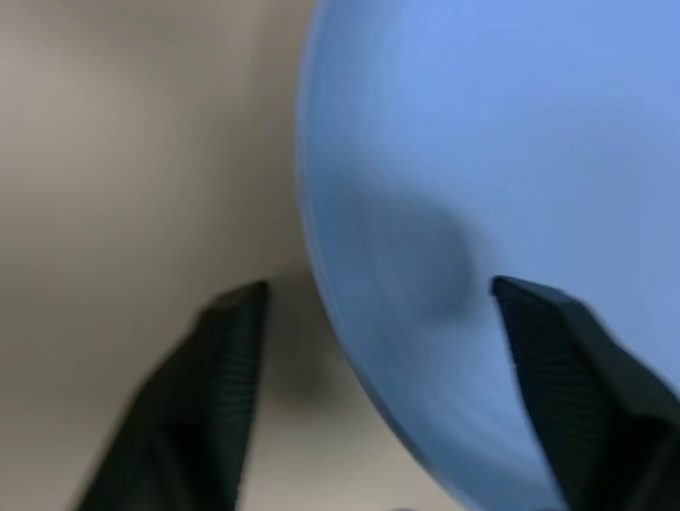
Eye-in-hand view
Question: What depth would a depth sensor at the camera report for the surface at (590, 356)?
(A) 7 cm (B) 22 cm (C) 13 cm
Answer: (A) 7 cm

Question: Tell me which of the surface at (630, 360) and the surface at (488, 235) is more distant from the lens.
(A) the surface at (488, 235) (B) the surface at (630, 360)
Answer: (A) the surface at (488, 235)

Question: How far off is the surface at (419, 29) from whoever took this picture?
(A) 11 cm (B) 6 cm
Answer: (A) 11 cm

Question: please estimate depth for the surface at (264, 32)
(A) 11 cm (B) 5 cm
Answer: (A) 11 cm

Question: What's the z-distance of the surface at (468, 129) from the camera?
(A) 42 cm (B) 11 cm (C) 22 cm
Answer: (B) 11 cm

Question: Estimate the camera's range to the surface at (425, 248).
(A) 22 cm (B) 11 cm
Answer: (B) 11 cm

Question: For the log: distance between the surface at (630, 360) and the surface at (425, 248)?
(A) 2 cm (B) 3 cm (C) 1 cm (D) 5 cm
Answer: (D) 5 cm

